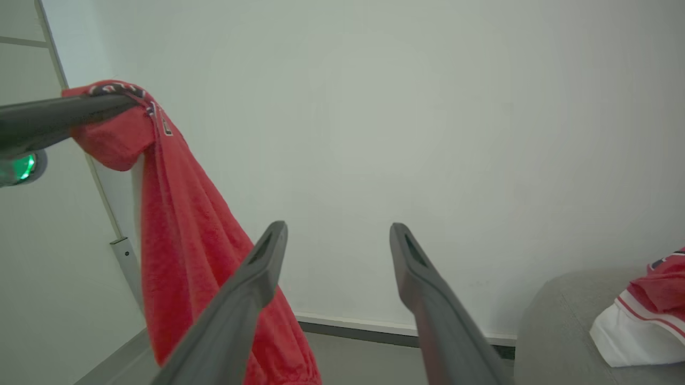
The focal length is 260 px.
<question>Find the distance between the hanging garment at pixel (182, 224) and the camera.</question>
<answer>The camera is 0.165 m from the hanging garment at pixel (182, 224).</answer>
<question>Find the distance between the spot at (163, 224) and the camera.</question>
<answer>The camera is 0.172 m from the spot at (163, 224).</answer>
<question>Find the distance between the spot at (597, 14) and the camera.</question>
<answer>The camera is 0.378 m from the spot at (597, 14).</answer>
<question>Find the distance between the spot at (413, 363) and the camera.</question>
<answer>The camera is 0.667 m from the spot at (413, 363).</answer>
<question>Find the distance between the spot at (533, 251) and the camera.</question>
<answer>The camera is 0.535 m from the spot at (533, 251).</answer>
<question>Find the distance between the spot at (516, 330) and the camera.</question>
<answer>The camera is 0.612 m from the spot at (516, 330).</answer>
